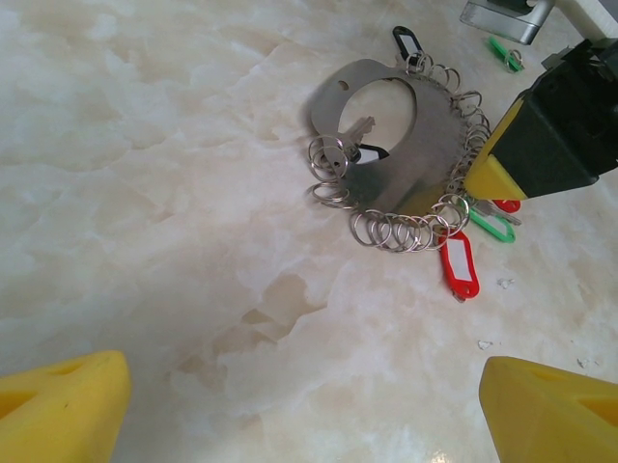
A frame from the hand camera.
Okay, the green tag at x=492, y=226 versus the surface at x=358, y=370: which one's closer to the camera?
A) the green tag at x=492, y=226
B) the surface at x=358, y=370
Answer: B) the surface at x=358, y=370
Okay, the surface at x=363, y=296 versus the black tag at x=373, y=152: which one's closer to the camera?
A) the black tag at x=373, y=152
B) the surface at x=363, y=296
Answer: B) the surface at x=363, y=296
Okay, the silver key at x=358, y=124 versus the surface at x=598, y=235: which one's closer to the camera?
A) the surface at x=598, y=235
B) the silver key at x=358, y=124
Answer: B) the silver key at x=358, y=124
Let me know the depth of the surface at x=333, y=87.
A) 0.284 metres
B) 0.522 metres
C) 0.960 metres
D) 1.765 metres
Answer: A) 0.284 metres
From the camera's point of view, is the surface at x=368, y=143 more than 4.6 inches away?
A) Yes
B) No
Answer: A) Yes
